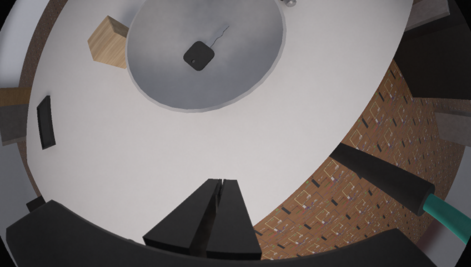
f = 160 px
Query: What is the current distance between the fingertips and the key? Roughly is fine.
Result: 135 mm
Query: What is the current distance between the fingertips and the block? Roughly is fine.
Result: 174 mm
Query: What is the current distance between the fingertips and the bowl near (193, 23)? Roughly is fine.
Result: 174 mm
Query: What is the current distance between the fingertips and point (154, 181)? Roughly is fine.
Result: 131 mm
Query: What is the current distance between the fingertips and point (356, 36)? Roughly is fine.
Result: 241 mm
